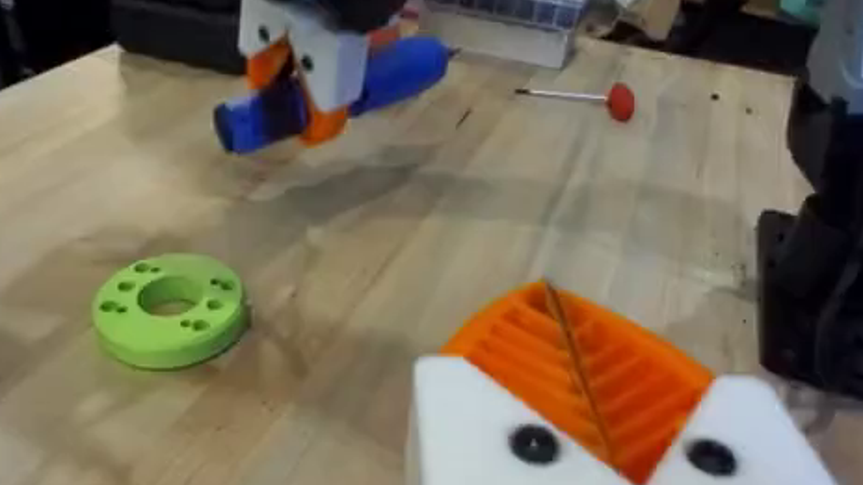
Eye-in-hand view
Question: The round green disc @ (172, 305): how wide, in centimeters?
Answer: 8

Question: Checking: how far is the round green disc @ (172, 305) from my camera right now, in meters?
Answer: 0.42

